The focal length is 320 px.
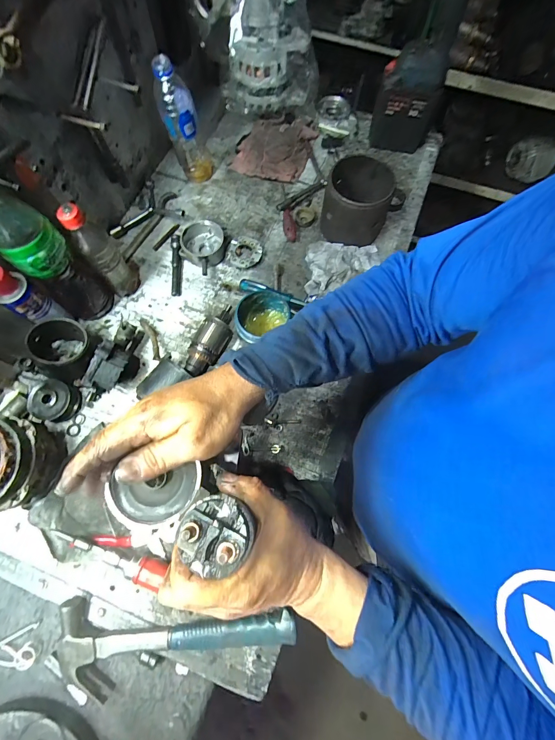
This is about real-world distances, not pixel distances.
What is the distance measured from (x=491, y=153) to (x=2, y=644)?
1.881 metres

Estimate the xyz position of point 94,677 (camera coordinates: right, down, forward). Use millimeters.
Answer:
(-262, 438, 463)

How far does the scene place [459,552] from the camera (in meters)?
0.238

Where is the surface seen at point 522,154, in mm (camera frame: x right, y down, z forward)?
(911, -802, 1208)

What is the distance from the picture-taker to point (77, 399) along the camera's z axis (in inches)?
22.79

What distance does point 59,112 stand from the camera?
17.71 inches

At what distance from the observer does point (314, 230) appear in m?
0.680

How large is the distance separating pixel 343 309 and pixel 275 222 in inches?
17.25

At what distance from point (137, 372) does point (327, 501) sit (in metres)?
0.396

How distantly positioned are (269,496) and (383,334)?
0.658ft

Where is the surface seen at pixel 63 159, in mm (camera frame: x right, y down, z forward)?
(-344, -338, 522)

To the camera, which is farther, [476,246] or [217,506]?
[476,246]

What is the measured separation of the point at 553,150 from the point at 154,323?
1.543m

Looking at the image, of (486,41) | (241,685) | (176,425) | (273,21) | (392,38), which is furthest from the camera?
(392,38)

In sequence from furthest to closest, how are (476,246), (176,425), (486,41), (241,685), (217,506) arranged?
(486,41), (241,685), (476,246), (176,425), (217,506)

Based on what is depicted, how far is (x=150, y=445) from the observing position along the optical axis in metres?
0.258

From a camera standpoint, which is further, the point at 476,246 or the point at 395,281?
the point at 395,281

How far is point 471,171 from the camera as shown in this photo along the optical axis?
124.9 centimetres

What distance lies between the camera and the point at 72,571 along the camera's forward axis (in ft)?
1.608

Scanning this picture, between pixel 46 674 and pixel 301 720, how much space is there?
3.628ft

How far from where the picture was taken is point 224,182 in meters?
0.713

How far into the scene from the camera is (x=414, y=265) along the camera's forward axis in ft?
1.099

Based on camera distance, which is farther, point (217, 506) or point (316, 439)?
point (316, 439)
